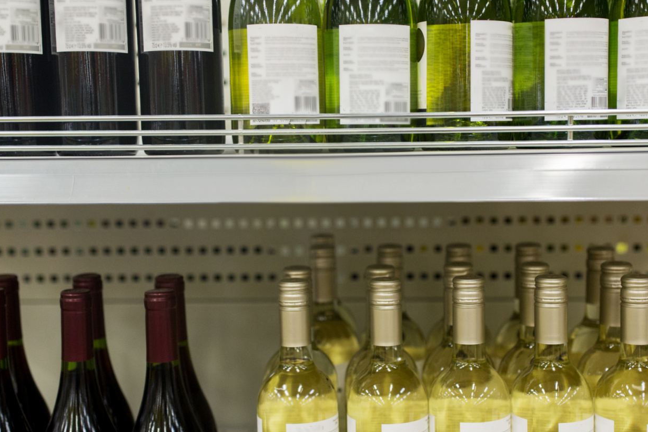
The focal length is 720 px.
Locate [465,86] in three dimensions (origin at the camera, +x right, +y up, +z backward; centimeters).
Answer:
(18, 16, -90)

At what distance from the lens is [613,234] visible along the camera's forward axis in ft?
4.05

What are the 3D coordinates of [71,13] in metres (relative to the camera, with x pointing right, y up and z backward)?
(-0.29, 0.23, -0.85)

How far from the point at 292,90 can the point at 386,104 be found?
0.35 ft

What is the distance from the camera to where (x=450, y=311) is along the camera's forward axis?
1015 mm

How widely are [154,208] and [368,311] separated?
536 millimetres

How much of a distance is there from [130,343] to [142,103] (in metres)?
0.58

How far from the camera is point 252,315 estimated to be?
4.29 feet

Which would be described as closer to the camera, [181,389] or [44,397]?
[181,389]

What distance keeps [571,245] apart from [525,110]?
19.2 inches

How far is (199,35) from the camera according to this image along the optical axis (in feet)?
2.82

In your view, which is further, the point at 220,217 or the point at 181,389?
the point at 220,217

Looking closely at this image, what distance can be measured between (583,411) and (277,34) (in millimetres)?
565

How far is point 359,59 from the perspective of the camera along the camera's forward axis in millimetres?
817

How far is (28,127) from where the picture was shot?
2.98 feet

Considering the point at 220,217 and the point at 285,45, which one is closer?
the point at 285,45

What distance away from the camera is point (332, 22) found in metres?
1.06

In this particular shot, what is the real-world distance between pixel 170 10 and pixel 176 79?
0.08m

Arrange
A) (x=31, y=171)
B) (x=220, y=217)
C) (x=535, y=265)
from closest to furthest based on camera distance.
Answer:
(x=31, y=171)
(x=535, y=265)
(x=220, y=217)

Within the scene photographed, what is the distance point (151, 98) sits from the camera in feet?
2.92

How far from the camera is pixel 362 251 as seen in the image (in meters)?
1.28

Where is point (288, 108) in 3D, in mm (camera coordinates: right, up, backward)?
(-40, 121, -827)

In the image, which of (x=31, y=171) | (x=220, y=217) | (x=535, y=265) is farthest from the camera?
(x=220, y=217)
